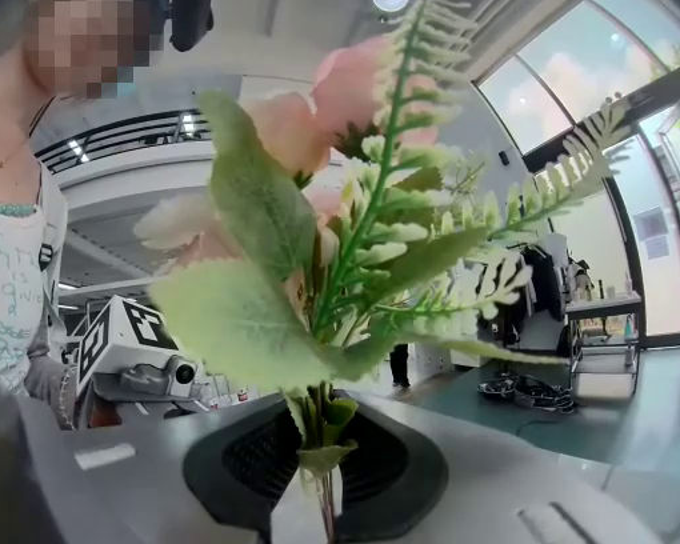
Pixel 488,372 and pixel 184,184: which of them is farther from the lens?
pixel 488,372
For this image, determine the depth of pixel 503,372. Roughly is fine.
1.8 meters
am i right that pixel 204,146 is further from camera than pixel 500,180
no
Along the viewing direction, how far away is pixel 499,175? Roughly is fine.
2.4 meters
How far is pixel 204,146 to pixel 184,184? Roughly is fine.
0.4 meters
